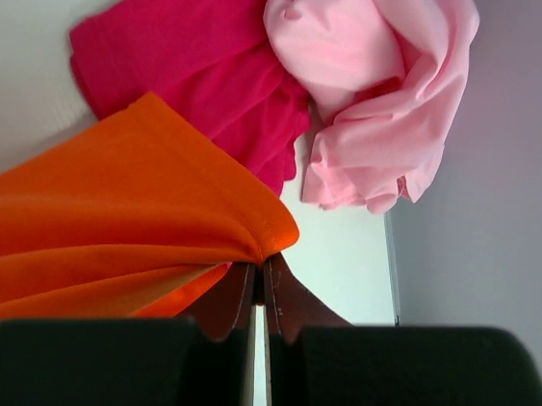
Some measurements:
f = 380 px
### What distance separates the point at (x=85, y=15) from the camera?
25.4 cm

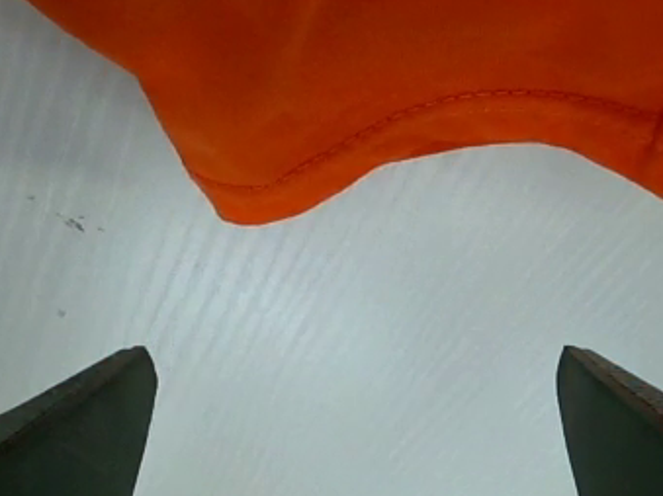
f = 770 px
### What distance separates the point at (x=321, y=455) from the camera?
25.9 cm

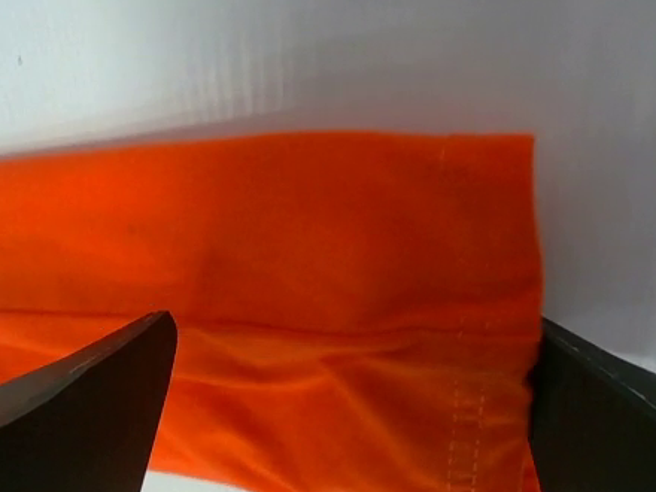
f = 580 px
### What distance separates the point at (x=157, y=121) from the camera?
16.6 cm

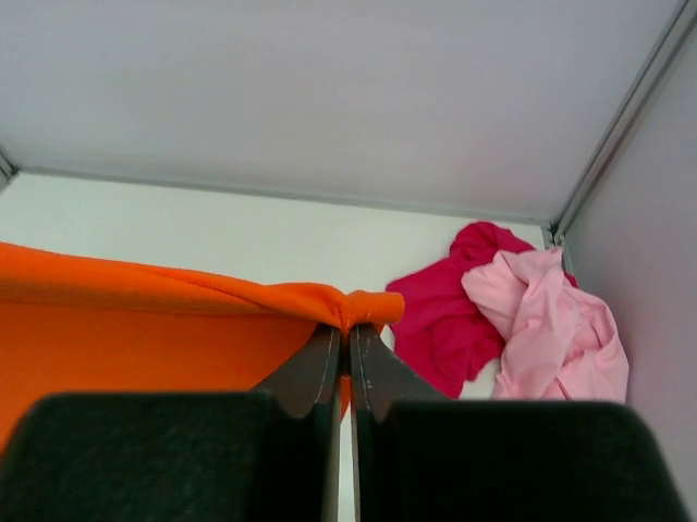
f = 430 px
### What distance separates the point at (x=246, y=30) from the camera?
62.9 cm

